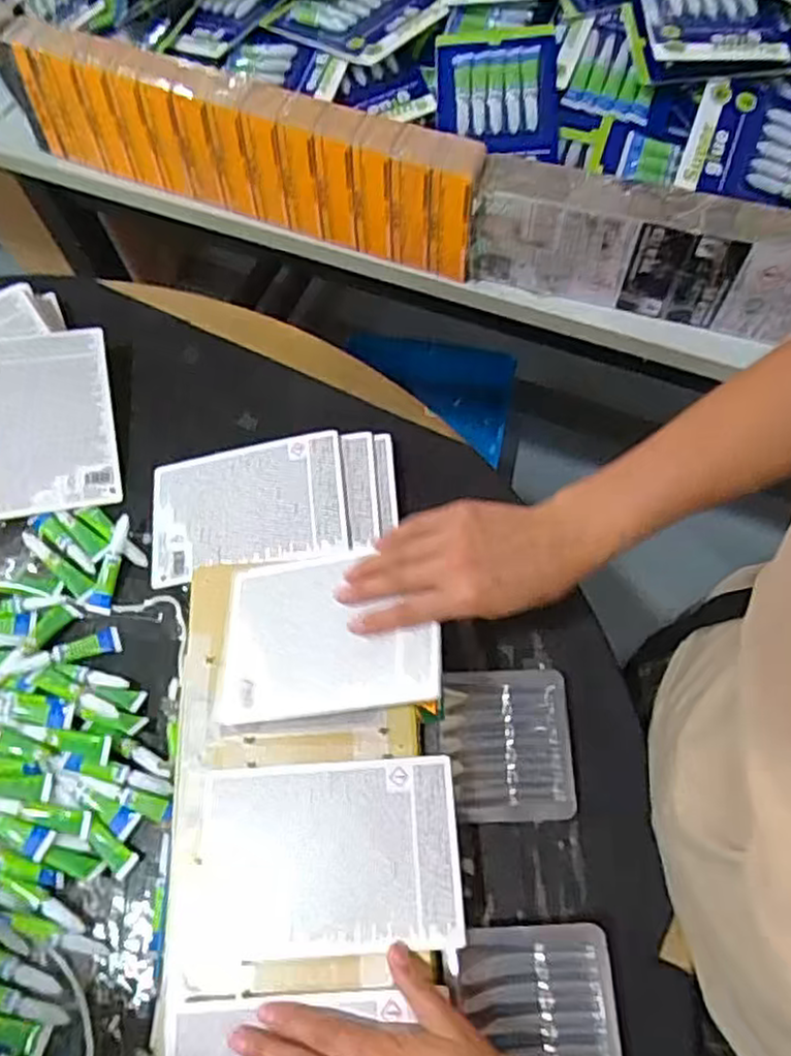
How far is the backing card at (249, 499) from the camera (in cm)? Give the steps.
Edges: (152, 530), (342, 486)
Physical size ≈ 16.6 cm
Size in the image = √((342 − 152)² + (530 − 486)²) = 195 px
Focal length ≈ 730 px
Distance from the camera = focal length × physical size / size in the image = 730 × 16.6 / 195 = 62.1 cm
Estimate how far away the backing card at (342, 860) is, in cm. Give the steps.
Edges: (196, 858), (459, 858)
Physical size ≈ 17.3 cm
Size in the image = 459 − 196 = 263 px
Distance from the camera = focal length × physical size / size in the image = 730 × 17.3 / 263 = 48.0 cm
